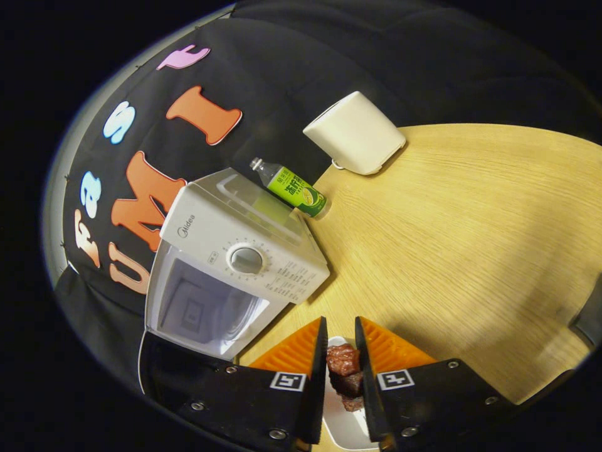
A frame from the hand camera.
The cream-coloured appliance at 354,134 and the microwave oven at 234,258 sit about 12.0 inches from each other.
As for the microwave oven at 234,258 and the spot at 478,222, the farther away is the microwave oven at 234,258.
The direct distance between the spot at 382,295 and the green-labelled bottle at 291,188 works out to 11.9 inches.
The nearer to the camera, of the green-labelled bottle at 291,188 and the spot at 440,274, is the spot at 440,274.
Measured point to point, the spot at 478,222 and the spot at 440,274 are 2.8 inches apart.
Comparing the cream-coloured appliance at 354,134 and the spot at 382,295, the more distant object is the cream-coloured appliance at 354,134.
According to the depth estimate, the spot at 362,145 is 13.2 inches from the camera.
